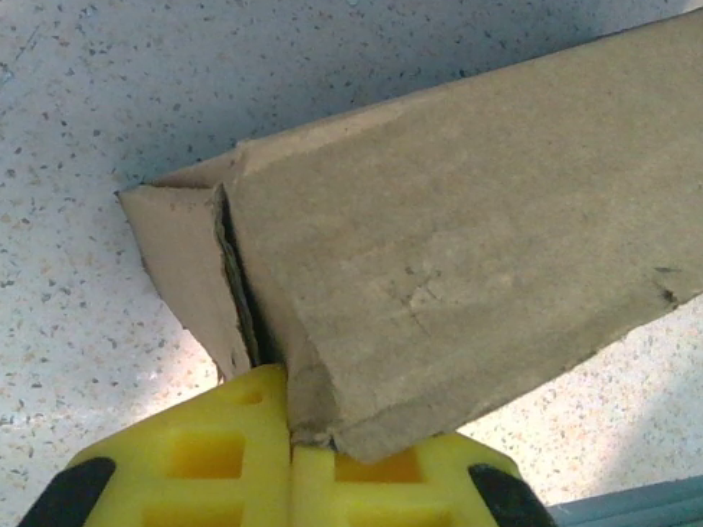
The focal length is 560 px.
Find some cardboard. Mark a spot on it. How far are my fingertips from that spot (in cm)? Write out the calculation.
Where the fingertips would meet: at (289, 402), depth: about 9.3 cm
Cardboard: at (431, 251), depth: about 8.2 cm
Forward = object depth - fingertip depth = 8.2 - 9.3 = -1.1 cm
Right of the fingertips: about 2.0 cm
Down from the fingertips: about -2.6 cm
Total distance = sqrt(forward^2 + right^2 + down^2) = sqrt((-1.1)^2 + 2.0^2 + (-2.6)^2) = 3.5 cm
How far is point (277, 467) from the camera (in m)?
0.062
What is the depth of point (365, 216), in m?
0.082
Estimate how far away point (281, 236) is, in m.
0.079
